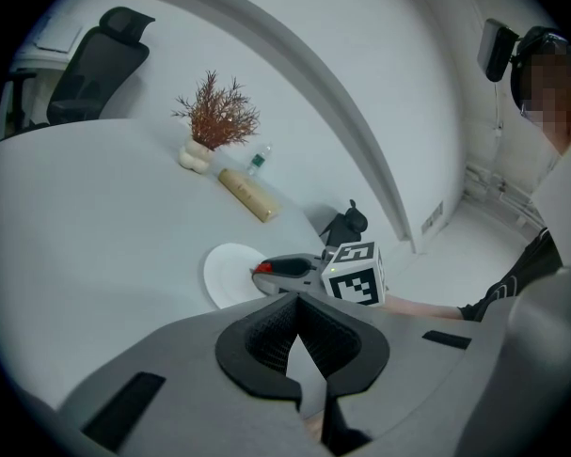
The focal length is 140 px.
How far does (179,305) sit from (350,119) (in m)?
1.176

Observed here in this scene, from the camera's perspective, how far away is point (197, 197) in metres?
0.291

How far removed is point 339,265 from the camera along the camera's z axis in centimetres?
15.4

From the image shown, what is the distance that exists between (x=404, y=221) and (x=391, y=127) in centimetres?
120.1

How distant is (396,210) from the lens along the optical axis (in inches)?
53.96

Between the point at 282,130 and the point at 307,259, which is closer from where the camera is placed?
the point at 307,259

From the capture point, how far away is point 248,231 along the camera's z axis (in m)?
0.345

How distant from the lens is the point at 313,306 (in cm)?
8.8

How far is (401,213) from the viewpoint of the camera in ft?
4.429

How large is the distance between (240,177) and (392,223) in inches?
71.99

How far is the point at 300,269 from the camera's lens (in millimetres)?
249

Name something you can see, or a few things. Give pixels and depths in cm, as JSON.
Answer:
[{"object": "plate", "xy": [225, 271], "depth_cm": 20.4}]

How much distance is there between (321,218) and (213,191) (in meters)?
0.974

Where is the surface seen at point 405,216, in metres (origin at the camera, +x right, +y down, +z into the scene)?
(1.355, -0.125, 1.297)

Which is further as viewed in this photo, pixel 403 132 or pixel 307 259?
pixel 403 132

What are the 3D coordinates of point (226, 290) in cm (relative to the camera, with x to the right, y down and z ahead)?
(-8.2, 8.5, 18.1)

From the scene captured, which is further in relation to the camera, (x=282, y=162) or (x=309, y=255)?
(x=282, y=162)

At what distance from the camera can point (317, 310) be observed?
84mm
